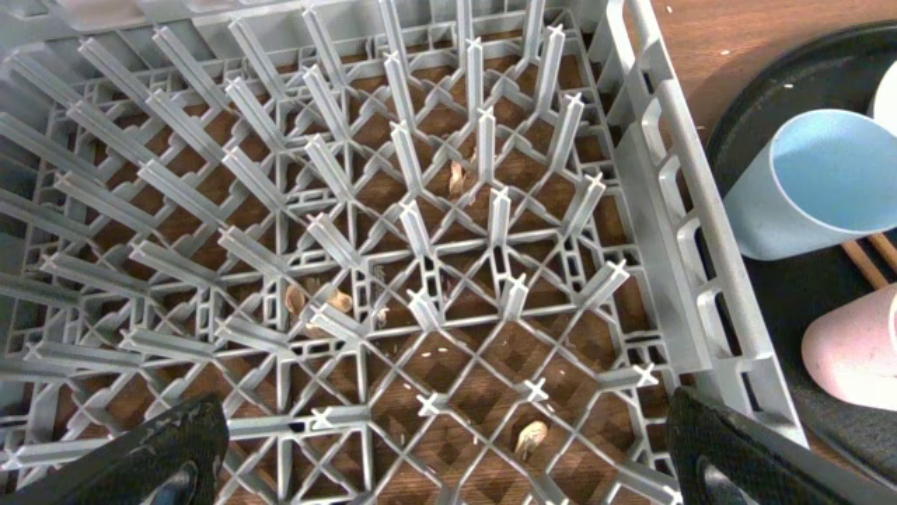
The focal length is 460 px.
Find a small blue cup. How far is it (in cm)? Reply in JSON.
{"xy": [810, 198], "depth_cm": 30.0}
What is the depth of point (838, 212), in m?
0.28
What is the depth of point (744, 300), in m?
0.22
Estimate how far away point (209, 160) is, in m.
0.37
